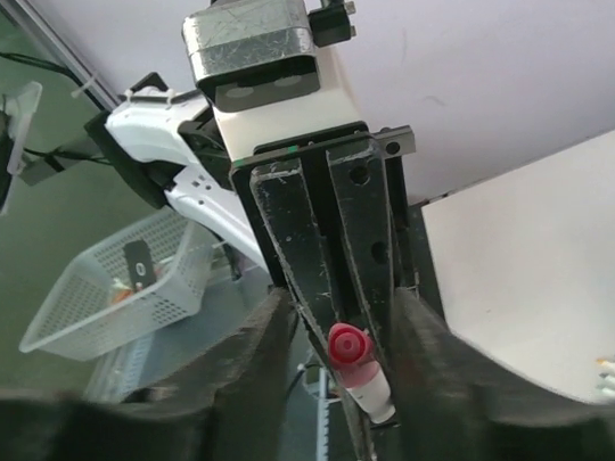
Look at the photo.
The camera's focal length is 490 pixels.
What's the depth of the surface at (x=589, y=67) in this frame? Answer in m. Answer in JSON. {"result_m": 0.640}
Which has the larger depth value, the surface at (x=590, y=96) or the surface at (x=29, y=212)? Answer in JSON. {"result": "surface at (x=29, y=212)"}
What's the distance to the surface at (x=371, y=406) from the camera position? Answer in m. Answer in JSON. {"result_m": 0.184}
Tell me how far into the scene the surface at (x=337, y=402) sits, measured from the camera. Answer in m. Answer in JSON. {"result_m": 0.566}
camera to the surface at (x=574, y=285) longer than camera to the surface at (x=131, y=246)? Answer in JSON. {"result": false}
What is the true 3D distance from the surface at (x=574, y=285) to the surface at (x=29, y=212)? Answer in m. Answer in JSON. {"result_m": 1.274}
